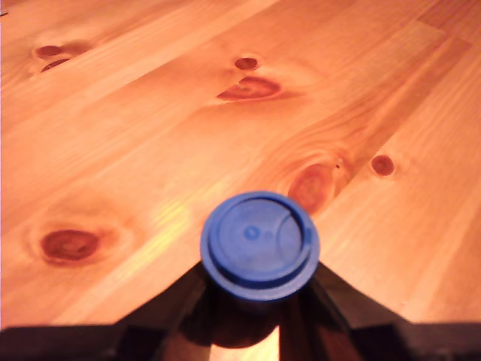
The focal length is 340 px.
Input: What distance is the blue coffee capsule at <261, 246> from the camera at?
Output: Roughly 9.4 cm from the viewpoint.
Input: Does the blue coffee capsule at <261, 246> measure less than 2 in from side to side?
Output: yes
